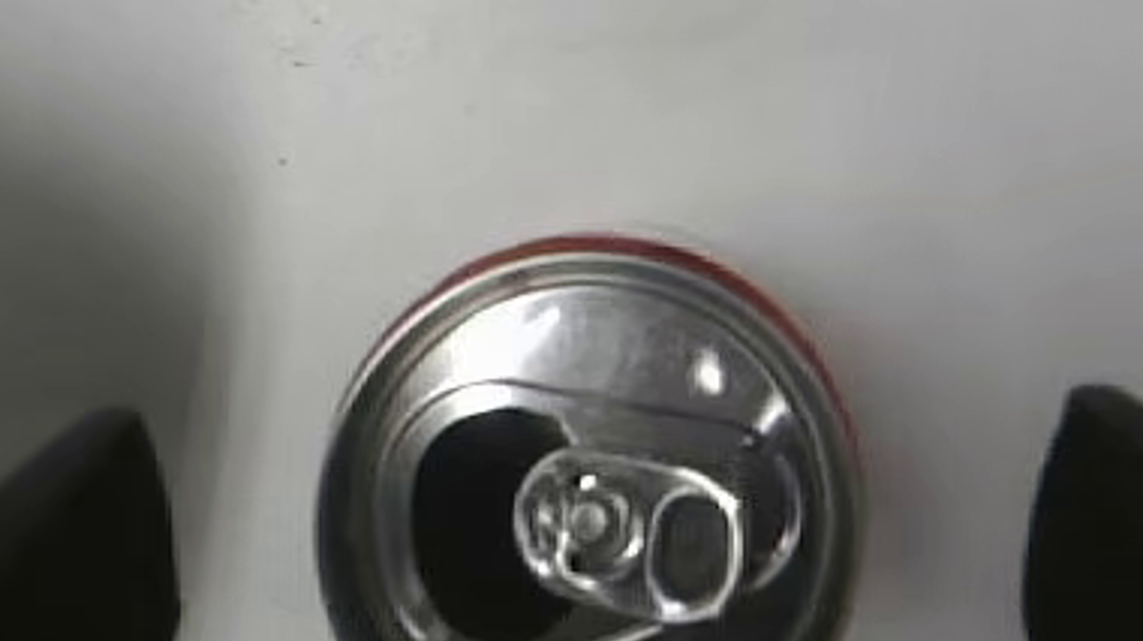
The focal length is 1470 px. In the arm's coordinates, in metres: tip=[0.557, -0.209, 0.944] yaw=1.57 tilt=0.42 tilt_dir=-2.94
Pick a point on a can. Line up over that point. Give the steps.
Can: pixel (591, 525)
Where the gripper would land: (621, 472)
Offset right in the image ≈ -0.003 m
Offset up in the image ≈ -0.005 m
Image right, in the arm's axes = (cos(yaw), sin(yaw)) = (cos(1.57), sin(1.57)) = (0.001, 1.000)
Image up, in the arm's axes = (-sin(yaw), cos(yaw)) = (-1.000, 0.001)
Move = offset right · image right + offset up · image up = -0.003 · (0.001, 1.000) + (-0.005) · (-1.000, 0.001) = (0.005, -0.003) m
Target = tip + move = (0.557, -0.209) + (0.005, -0.003) = (0.562, -0.212) m
Distance to move = √(0.005² + (-0.003)²) = 0.006 m
Already lined up (within 0.02 m)? 0.006 < 0.02, so yes
